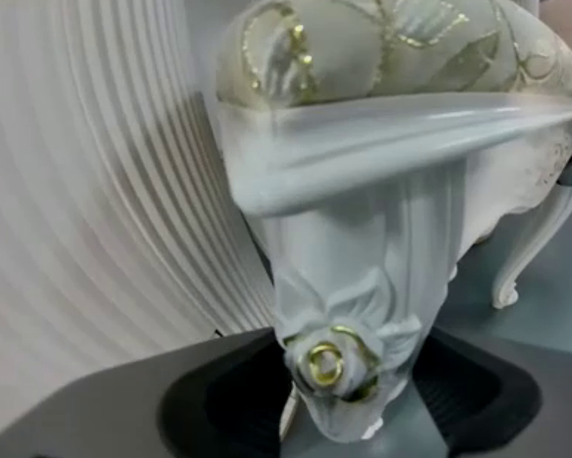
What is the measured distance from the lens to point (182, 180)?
0.481 meters

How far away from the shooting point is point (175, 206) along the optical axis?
0.479m

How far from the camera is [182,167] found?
0.475 meters

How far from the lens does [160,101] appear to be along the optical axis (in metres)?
0.396

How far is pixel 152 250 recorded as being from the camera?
468 mm

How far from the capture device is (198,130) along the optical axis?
50.0cm

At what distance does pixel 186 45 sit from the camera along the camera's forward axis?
1.370 feet

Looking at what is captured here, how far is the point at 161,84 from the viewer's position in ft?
1.271
